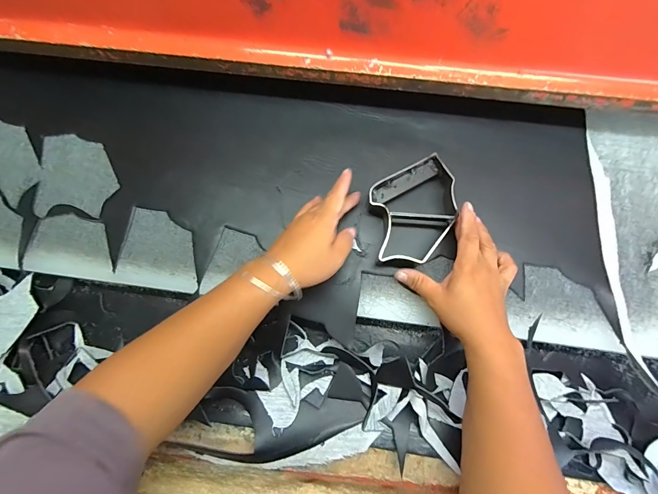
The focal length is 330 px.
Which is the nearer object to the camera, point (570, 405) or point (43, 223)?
point (570, 405)

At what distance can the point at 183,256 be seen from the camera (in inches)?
16.53

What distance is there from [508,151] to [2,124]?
0.712m

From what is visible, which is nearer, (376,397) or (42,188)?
(376,397)

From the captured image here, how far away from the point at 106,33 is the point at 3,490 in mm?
477

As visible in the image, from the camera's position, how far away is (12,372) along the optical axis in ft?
1.258

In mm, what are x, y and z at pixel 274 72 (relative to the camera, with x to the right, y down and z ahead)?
(-70, -225, 422)

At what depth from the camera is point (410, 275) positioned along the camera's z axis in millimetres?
393

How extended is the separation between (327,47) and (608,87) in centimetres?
34.5

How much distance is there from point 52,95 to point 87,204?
0.553 feet

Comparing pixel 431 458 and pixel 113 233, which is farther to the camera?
pixel 113 233

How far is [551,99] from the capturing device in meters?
0.405

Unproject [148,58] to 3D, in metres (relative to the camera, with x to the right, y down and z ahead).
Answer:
(-0.236, -0.246, 0.427)

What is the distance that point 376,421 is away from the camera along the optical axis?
0.382 metres

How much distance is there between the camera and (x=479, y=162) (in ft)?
1.478

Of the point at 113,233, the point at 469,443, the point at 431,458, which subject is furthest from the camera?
the point at 113,233

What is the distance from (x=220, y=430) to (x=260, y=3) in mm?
487

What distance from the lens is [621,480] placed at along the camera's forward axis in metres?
0.368

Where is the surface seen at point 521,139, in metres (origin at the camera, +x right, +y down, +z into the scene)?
(0.271, -0.151, 0.460)

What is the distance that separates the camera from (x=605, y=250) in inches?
16.48

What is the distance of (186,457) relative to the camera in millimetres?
378

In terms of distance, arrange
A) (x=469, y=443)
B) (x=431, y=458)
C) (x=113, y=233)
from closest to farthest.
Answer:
(x=469, y=443) → (x=431, y=458) → (x=113, y=233)

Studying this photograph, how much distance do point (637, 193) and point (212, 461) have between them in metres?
0.638
